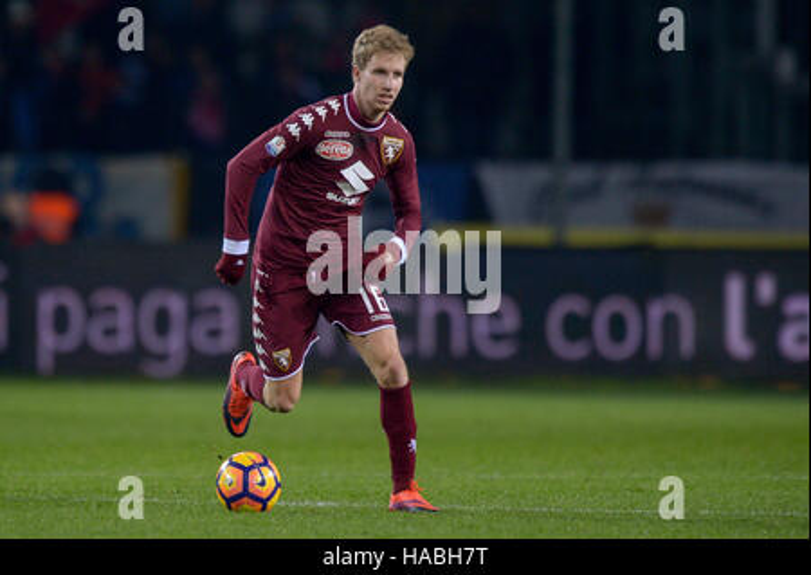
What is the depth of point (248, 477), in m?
13.555
